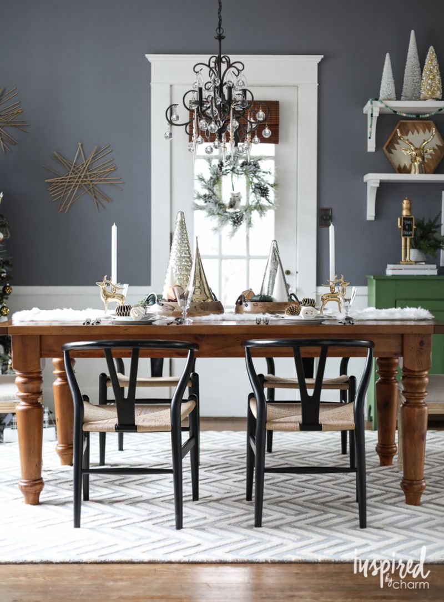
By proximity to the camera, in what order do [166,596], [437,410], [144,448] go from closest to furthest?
[166,596] < [437,410] < [144,448]

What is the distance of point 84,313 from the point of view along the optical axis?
322cm

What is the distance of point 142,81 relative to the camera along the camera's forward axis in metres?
4.71

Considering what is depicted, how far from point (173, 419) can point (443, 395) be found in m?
1.33

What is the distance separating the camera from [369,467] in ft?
11.4

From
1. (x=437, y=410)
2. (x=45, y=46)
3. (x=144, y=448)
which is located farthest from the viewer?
(x=45, y=46)

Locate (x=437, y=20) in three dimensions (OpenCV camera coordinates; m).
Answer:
(1.50, -1.95, 4.72)

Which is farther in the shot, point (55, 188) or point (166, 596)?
point (55, 188)

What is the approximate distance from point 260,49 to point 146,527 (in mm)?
3402

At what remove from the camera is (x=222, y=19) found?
15.4 ft

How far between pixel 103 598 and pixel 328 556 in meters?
0.78

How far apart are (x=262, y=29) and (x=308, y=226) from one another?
55.3 inches

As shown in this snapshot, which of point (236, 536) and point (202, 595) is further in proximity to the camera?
point (236, 536)

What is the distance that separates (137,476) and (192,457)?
1.89ft

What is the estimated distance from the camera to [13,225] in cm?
475

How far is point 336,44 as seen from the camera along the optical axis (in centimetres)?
471

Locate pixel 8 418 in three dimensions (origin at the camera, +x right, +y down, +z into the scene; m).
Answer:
(-1.32, 0.72, 4.16)

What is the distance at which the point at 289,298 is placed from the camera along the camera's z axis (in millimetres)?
3320

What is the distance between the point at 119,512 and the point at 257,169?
2727 mm

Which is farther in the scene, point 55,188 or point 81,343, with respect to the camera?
point 55,188

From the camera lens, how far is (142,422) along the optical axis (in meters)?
2.58

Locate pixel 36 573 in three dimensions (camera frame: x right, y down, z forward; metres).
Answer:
(-0.61, 0.89, 2.21)

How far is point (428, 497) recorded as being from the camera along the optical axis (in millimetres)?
2973
